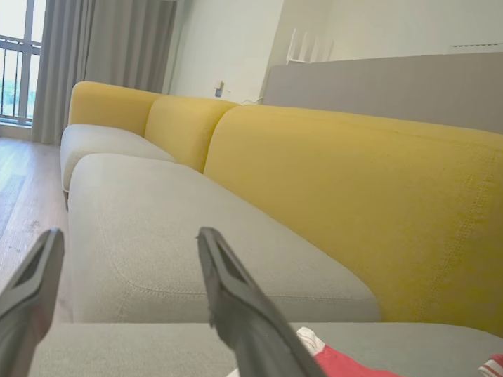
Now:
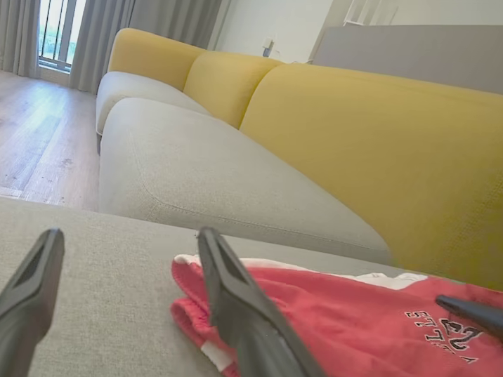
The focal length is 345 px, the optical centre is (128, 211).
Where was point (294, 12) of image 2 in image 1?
[239, 54]
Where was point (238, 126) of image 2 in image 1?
[202, 170]
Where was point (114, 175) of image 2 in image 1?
[83, 250]
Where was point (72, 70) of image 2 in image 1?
[33, 124]
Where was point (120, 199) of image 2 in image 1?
[91, 282]
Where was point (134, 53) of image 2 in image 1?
[92, 105]
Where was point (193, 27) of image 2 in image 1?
[146, 73]
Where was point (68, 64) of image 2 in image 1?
[29, 119]
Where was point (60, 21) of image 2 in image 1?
[17, 79]
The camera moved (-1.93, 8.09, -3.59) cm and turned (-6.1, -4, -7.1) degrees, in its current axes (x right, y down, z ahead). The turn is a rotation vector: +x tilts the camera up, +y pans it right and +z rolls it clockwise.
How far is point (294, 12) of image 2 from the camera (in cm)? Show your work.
In image 1: (239, 54)
Lens distortion: too large to triangulate
Depth: about 191.5 cm
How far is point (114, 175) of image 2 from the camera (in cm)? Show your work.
In image 1: (83, 250)
Lens distortion: small
With the camera's turn undone = (83, 250) rotated by (6.1, 4, 7.1) degrees = (105, 209)
Shift in y = 209 - 175 = 34 px
Pixels from centre = 209 - 211 = -2 px
Depth = (focal length * move down - pixels from centre * move ahead) / shift = (345 * 8.09 - (-2) * (-3.59)) / 34 = (2791.05 - 7.18) / 34 = 2783.87 / 34 = 81.9 cm
